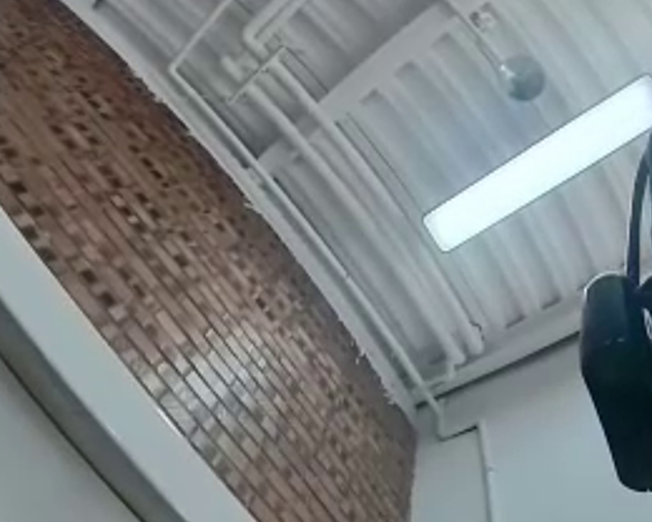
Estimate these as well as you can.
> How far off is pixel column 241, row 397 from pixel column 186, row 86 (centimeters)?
178 cm
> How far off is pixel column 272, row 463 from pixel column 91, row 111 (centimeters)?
148 cm
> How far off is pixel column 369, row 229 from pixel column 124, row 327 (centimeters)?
162 cm
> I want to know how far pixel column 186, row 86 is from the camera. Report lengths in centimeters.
204 cm
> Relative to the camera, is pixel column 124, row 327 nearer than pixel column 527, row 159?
yes
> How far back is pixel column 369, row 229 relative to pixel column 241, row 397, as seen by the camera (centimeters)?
119 cm
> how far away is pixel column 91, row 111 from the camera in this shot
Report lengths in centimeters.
135 cm
